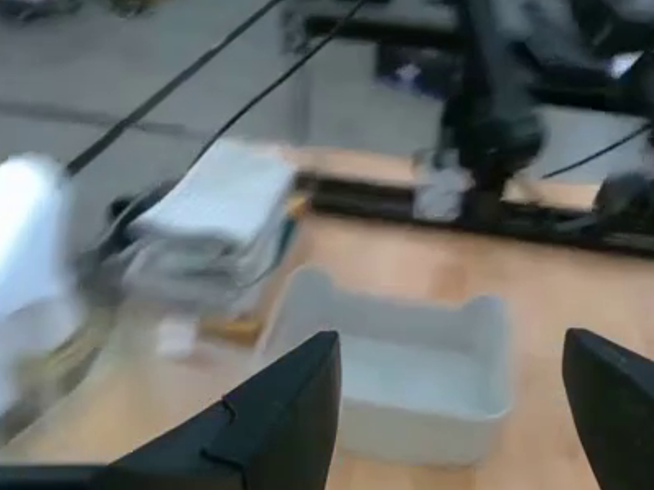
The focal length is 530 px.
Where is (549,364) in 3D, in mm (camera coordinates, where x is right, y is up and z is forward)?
(221, -119, 500)

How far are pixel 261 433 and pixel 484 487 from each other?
0.397m

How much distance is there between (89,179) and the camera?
7.551 feet

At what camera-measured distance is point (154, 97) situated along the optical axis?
2967 mm

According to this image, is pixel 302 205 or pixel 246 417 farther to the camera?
pixel 302 205

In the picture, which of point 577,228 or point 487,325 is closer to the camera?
point 487,325

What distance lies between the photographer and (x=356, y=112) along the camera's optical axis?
2.983m

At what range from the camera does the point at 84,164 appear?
2.394 m

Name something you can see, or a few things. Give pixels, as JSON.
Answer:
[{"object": "clear bin", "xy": [395, 371]}]

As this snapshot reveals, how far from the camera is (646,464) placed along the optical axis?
0.071 metres

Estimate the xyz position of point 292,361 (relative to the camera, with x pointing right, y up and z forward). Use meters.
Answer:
(-0.005, -0.020, 0.090)

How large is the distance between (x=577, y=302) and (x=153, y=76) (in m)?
3.092

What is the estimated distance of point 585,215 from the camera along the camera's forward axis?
0.669 m

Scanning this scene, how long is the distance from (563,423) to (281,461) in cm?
45.1

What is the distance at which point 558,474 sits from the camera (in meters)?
0.407

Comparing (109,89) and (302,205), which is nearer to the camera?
(302,205)

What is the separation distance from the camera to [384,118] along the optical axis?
9.645 feet

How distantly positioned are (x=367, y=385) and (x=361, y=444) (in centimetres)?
7.2
